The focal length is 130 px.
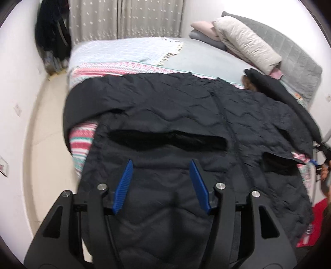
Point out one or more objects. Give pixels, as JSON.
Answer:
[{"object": "large black quilted jacket", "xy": [186, 115]}, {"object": "pale blue throw", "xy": [124, 49]}]

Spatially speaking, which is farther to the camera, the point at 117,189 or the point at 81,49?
the point at 81,49

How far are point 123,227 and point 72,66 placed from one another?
0.77 metres

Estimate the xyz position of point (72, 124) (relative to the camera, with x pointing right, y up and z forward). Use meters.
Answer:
(-0.189, 0.022, 0.223)

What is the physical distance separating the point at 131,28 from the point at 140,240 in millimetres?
2545

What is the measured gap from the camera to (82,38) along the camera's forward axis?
1.33 m

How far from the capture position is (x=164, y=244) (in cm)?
9.6

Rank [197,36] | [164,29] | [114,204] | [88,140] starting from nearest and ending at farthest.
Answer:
[114,204] → [88,140] → [197,36] → [164,29]

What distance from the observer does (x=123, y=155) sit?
0.17m

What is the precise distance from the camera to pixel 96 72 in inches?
16.20

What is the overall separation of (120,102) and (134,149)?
110mm

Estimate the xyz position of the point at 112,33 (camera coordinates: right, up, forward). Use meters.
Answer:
(-0.822, 1.719, 1.545)

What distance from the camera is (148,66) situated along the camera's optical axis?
1.609 feet

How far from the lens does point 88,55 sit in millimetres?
581

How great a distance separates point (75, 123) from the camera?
0.730 ft

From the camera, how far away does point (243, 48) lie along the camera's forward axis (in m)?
0.93

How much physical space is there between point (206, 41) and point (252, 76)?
49.05 inches

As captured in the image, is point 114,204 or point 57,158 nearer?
point 114,204
